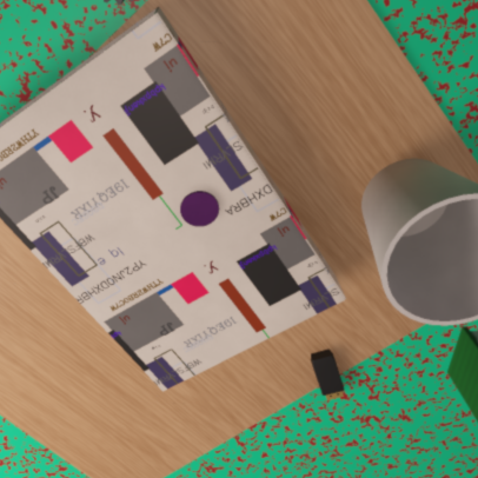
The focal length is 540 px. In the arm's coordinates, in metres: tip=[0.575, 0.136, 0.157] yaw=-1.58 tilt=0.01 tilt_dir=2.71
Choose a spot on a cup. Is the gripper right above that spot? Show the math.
Cup: at (447, 244)
Where the gripper would land: (193, 92)
Offset right in the image ≈ 0.173 m
Offset up in the image ≈ -0.101 m
Image right, in the arm's axes = (cos(yaw), sin(yaw)) = (cos(-1.58), sin(-1.58)) = (-0.009, -1.000)
Image up, in the arm's axes = (-sin(yaw), cos(yaw)) = (1.000, -0.009)
Move = offset right × image right + offset up × image up = 0.173 × (-0.009, -1.000) + (-0.101) × (1.000, -0.009) = (-0.103, -0.172) m
Goal = tip + move = (0.575, 0.136) + (-0.103, -0.172) = (0.472, -0.036) m
Length of the move = √((-0.103)² + (-0.172)²) = 0.200 m
Lined up (within 0.02 m)? 0.200 ≥ 0.02, so no
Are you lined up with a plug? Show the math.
Plug: at (327, 373)
Where the gripper would land: (193, 92)
Offset right in the image ≈ 0.116 m
Offset up in the image ≈ -0.233 m
Image right, in the arm's axes = (cos(yaw), sin(yaw)) = (cos(-1.58), sin(-1.58)) = (-0.009, -1.000)
Image up, in the arm's axes = (-sin(yaw), cos(yaw)) = (1.000, -0.009)
Move = offset right × image right + offset up × image up = 0.116 × (-0.009, -1.000) + (-0.233) × (1.000, -0.009) = (-0.234, -0.114) m
Goal = tip + move = (0.575, 0.136) + (-0.234, -0.114) = (0.341, 0.022) m
Length of the move = √((-0.234)² + (-0.114)²) = 0.260 m
Lined up (within 0.02 m)? 0.260 ≥ 0.02, so no
